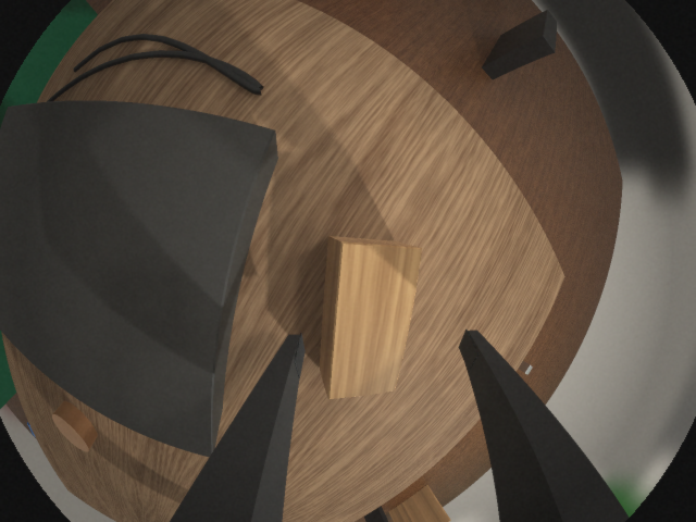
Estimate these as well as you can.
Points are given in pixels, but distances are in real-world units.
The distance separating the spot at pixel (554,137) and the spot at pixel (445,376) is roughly 235.9 centimetres.
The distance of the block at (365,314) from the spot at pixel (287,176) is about 7.8 centimetres.
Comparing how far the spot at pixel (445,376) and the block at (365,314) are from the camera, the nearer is the block at (365,314).
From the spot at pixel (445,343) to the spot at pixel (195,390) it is 16.3 centimetres.
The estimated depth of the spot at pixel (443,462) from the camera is 170.3 centimetres.
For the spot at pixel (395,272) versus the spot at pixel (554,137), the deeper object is the spot at pixel (554,137).
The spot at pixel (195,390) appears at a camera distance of 7.6 centimetres.
